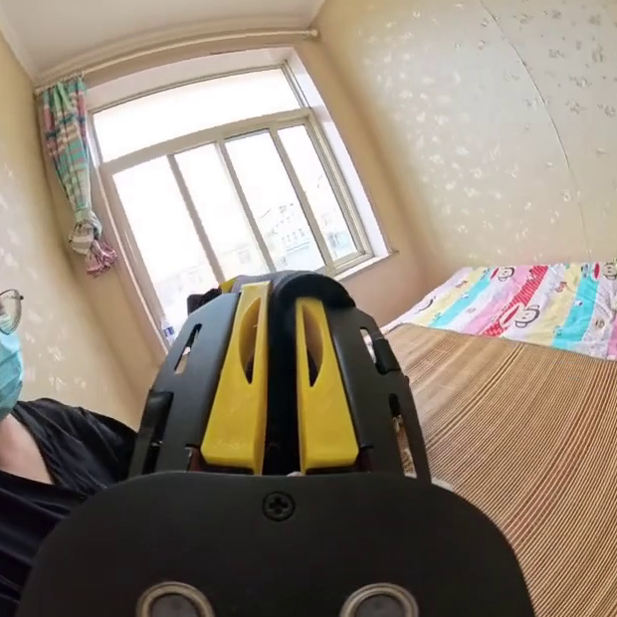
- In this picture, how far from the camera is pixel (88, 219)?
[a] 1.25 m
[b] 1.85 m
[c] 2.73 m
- a
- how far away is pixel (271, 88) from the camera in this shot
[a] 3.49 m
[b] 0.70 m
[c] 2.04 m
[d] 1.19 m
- c
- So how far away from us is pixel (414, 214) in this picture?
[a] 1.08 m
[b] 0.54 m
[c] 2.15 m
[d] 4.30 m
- c
